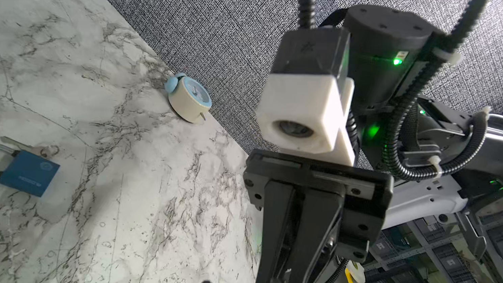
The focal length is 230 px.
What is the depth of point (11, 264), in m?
0.19
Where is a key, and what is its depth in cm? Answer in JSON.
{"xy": [46, 152], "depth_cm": 25.4}
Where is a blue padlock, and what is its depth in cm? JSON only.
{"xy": [28, 174], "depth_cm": 22.0}
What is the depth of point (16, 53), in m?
0.28
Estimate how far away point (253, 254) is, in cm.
44.0
